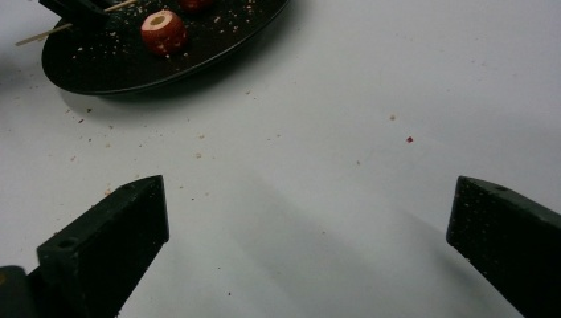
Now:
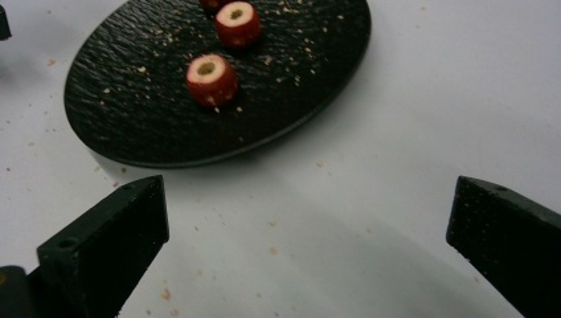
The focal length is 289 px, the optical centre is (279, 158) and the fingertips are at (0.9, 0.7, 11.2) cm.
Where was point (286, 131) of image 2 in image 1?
[217, 56]
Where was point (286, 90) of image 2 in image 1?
[225, 37]
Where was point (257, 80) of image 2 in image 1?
[205, 33]
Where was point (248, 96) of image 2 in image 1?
[195, 45]
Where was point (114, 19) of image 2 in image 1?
out of view
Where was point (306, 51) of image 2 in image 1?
[247, 8]
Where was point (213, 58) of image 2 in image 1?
[164, 12]
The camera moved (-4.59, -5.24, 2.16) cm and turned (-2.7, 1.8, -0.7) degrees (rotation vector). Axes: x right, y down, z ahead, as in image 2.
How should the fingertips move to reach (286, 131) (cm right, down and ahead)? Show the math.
In image 1: (217, 56)
Lens distortion: small
Corrected for the turn = (217, 56) rotated by (2.7, -1.8, 0.7) degrees = (208, 39)
Disparity in y = 39 - 131 = -92 px
Pixels from centre = 39 - 158 = -119 px
Depth = (focal length × move down - pixels from centre × move ahead) / disparity = (289 × (-5.24) - (-119) × 2.16) / (-92) = (-1514.36 - (-257.04)) / (-92) = -1257.32 / (-92) = 13.7 cm
Right of the camera = (x - centre x) × depth / focal length = (286 - 279) × 13.7 / 289 = 0.3 cm
Down from the camera = (y - centre y) × depth / focal length = (131 - 158) × 13.7 / 289 = -1.3 cm
From the fingertips = (right, down, depth) - fingertips = (0.3, -1.3, 13.7) - (0.9, 0.7, 11.2) = (-0.6, -2.0, 2.5) cm
Is that point where the fingertips would close? no
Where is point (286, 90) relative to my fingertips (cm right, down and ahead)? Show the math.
In image 1: (225, 37)
Lens distortion: small
Corrected for the turn = (225, 37) rotated by (2.7, -1.8, 0.7) degrees = (216, 19)
Disparity in y = 19 - 90 = -71 px
Pixels from centre = 19 - 158 = -139 px
Depth = (focal length × move down - pixels from centre × move ahead) / disparity = (289 × (-5.24) - (-139) × 2.16) / (-71) = (-1514.36 - (-300.24)) / (-71) = -1214.12 / (-71) = 17.1 cm
Right of the camera = (x - centre x) × depth / focal length = (286 - 279) × 17.1 / 289 = 0.4 cm
Down from the camera = (y - centre y) × depth / focal length = (90 - 158) × 17.1 / 289 = -4.0 cm
From the fingertips = (right, down, depth) - fingertips = (0.4, -4.0, 17.1) - (0.9, 0.7, 11.2) = (-0.5, -4.7, 5.9) cm
Is that point where the fingertips would close? no
